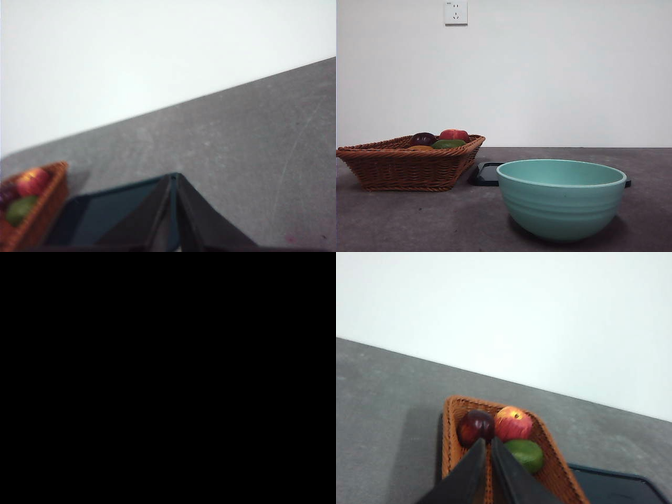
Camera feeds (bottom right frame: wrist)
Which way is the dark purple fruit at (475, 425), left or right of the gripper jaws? left
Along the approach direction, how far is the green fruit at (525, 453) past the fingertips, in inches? 9.5 in
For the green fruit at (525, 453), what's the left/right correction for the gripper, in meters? 0.056 m to the right
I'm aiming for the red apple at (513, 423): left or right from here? right
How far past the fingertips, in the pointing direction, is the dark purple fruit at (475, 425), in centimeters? 27.5 cm
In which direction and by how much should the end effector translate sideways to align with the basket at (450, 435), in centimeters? 5.6 cm to the left
